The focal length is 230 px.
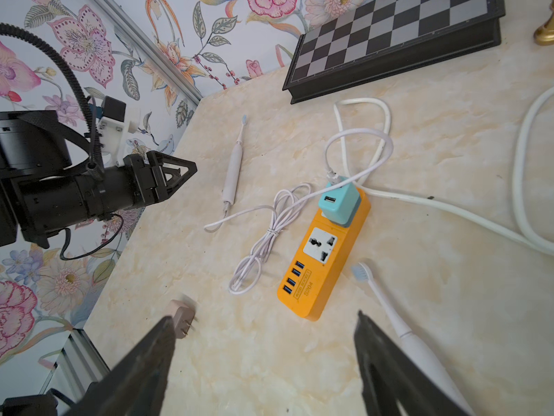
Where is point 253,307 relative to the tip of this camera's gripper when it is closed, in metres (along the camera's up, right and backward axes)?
(-0.084, -0.029, -0.237)

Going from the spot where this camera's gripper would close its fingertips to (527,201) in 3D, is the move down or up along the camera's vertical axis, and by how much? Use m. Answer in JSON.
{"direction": "up", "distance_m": 0.053}

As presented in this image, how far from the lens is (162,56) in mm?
692

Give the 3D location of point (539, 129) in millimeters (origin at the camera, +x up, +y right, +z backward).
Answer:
(74, 265, -248)

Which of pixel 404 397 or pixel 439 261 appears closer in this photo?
pixel 404 397

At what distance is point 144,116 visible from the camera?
0.691 m

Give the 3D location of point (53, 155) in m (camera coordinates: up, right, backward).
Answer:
(0.050, -0.227, -0.221)

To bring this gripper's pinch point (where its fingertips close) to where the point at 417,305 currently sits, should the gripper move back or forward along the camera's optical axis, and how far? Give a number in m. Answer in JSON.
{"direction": "forward", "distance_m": 0.143}

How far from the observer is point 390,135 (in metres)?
0.335

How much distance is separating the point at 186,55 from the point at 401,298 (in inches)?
30.44

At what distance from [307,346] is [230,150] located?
1.337 ft

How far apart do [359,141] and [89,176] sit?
36.4 centimetres

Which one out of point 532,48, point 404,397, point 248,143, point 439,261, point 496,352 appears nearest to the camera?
point 404,397

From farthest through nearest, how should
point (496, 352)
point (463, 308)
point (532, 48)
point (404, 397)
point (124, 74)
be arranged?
1. point (124, 74)
2. point (532, 48)
3. point (463, 308)
4. point (496, 352)
5. point (404, 397)

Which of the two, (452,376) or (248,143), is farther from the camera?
(248,143)

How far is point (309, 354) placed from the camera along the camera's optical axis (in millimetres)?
272

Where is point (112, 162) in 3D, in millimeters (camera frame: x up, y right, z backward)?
(57, -219, -294)

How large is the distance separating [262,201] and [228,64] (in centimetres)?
45.5

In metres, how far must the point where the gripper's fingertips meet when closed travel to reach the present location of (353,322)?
0.199

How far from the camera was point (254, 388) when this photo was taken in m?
0.288

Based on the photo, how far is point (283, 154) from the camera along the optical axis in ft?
1.428

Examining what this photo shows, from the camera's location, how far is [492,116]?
27.7cm

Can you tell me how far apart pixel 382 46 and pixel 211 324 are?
484 millimetres

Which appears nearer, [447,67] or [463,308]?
[463,308]

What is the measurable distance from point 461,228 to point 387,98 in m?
0.212

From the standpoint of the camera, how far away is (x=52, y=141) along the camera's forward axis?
0.720 ft

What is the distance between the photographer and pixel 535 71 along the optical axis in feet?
0.896
